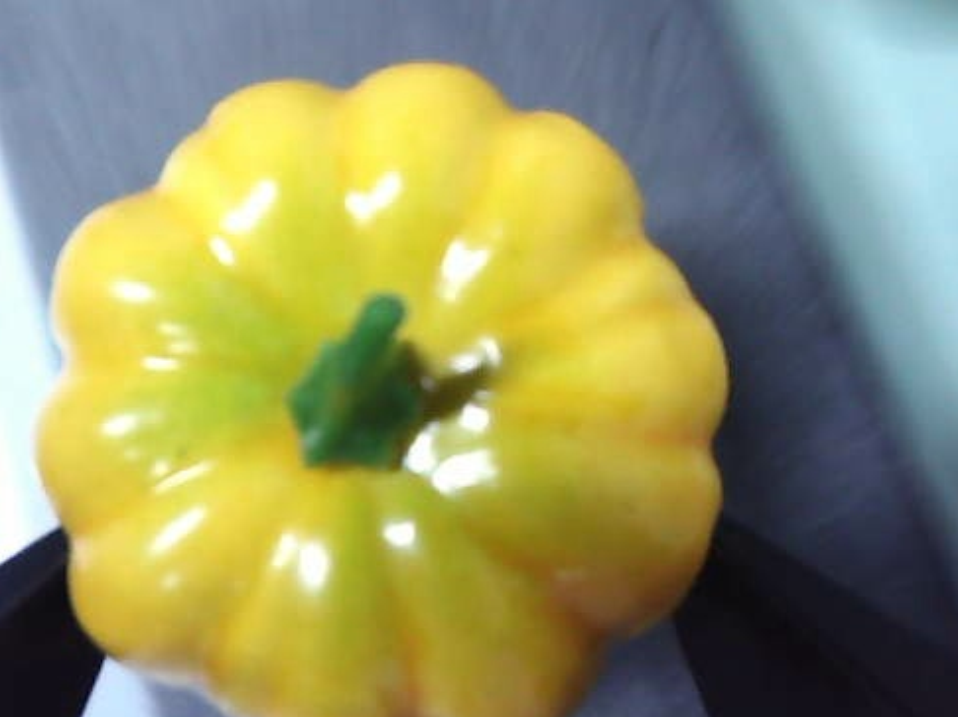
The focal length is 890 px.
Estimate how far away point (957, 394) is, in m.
0.13
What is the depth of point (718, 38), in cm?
19.1
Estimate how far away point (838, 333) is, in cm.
17.6
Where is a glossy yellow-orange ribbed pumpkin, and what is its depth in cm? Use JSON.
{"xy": [381, 412], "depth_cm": 9.0}
